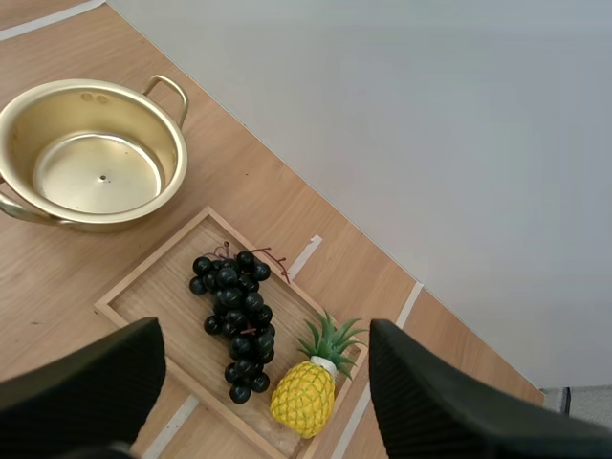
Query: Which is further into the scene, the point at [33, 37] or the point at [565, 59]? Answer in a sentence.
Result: I think the point at [33, 37].
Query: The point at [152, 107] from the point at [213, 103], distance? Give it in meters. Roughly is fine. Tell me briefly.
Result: 0.14 metres
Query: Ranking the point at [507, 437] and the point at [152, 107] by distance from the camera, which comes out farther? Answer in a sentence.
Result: The point at [152, 107] is more distant.
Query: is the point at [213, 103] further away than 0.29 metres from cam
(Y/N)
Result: Y.
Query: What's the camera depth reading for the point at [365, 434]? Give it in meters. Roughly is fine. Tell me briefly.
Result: Maybe 0.43 metres.
